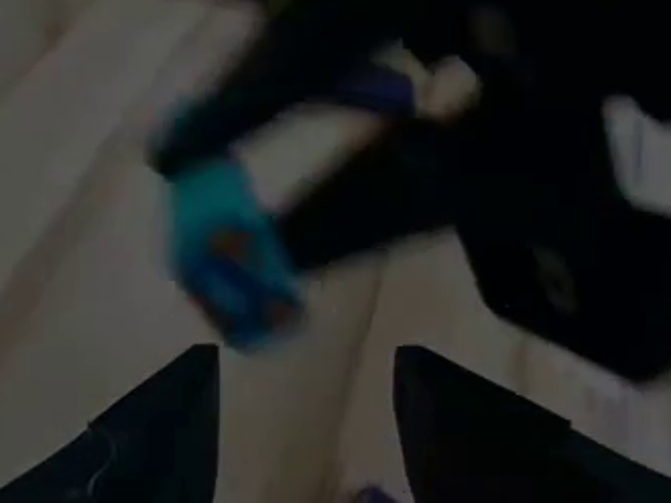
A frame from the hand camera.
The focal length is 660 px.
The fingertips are 137 millimeters off the work surface.
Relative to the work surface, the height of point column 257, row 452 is 0 millimeters.
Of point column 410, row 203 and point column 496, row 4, point column 410, row 203 is lower.
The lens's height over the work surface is 230 millimeters.
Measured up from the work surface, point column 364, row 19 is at 162 millimeters.
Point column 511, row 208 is 141 millimeters above the work surface.
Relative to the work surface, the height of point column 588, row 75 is 166 millimeters.
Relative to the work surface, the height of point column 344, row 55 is 157 millimeters.
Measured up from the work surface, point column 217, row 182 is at 140 millimeters.
